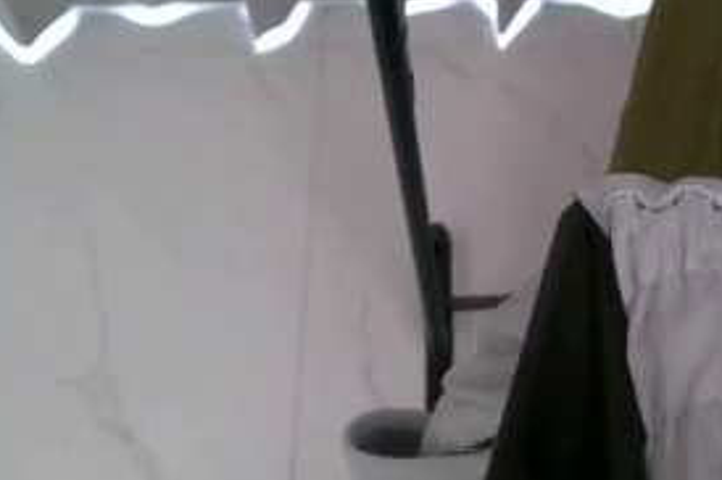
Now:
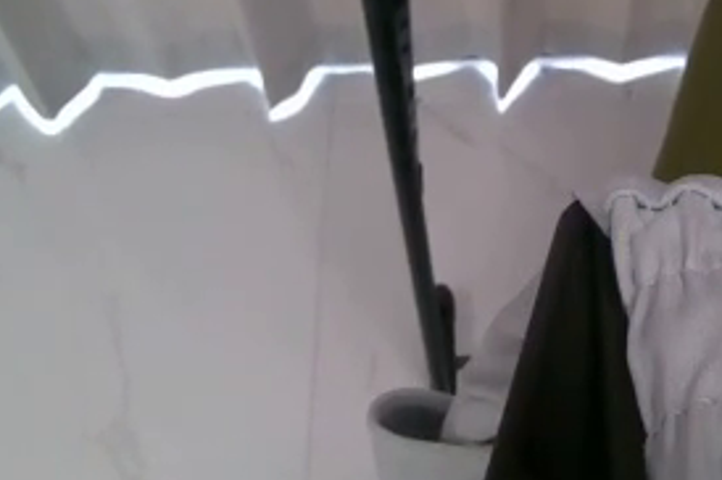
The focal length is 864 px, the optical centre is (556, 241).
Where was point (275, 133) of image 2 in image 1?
[262, 64]
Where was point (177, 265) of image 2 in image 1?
[159, 202]
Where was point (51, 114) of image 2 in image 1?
[27, 42]
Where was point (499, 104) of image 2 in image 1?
[499, 39]
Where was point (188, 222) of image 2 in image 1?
[171, 159]
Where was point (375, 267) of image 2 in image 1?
[368, 206]
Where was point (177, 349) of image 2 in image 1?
[159, 289]
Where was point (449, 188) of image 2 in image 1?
[446, 125]
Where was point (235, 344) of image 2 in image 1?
[220, 284]
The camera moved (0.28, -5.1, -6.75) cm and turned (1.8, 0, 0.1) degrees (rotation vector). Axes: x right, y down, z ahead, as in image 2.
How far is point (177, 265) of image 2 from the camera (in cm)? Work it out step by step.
Same point in image 1: (159, 202)
Lens distortion: small
Corrected for the turn = (159, 202) rotated by (-1.8, 0, -0.1) degrees = (159, 230)
Shift in y = 230 - 265 = -35 px
Pixels from centre = 230 - 241 = -11 px
Depth = (focal length · move down - pixels from centre · move ahead) / shift = (864 · (-5.1) - (-11) · (-6.75)) / (-35) = (-4406.4 - 74.25) / (-35) = -4480.65 / (-35) = 128.0 cm
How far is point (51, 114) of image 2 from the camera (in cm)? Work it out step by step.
Same point in image 1: (27, 42)
Lens distortion: too large to triangulate
Estimated depth ≈ 143.1 cm
